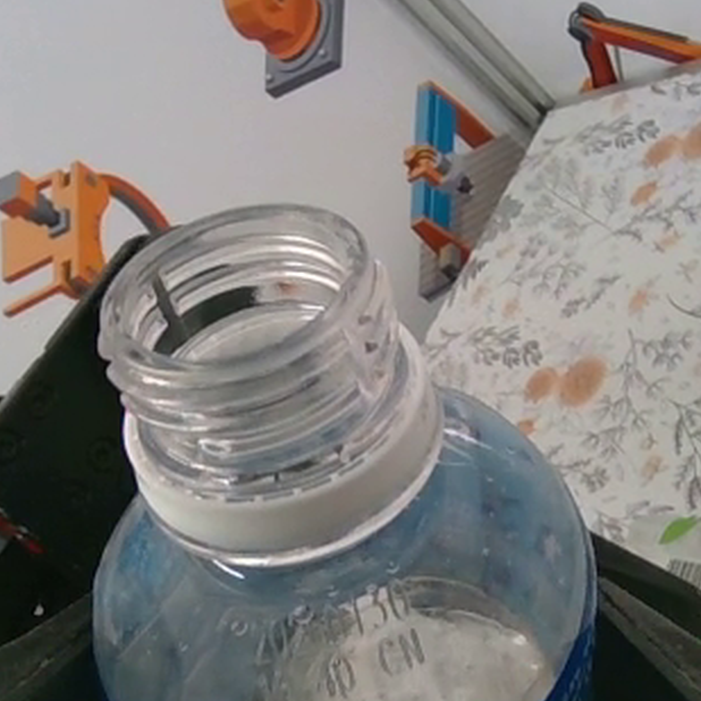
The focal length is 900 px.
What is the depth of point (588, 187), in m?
0.727
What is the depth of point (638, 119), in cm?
71.6
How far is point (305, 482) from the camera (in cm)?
9.1
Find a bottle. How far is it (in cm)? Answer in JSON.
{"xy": [345, 588], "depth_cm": 10.0}
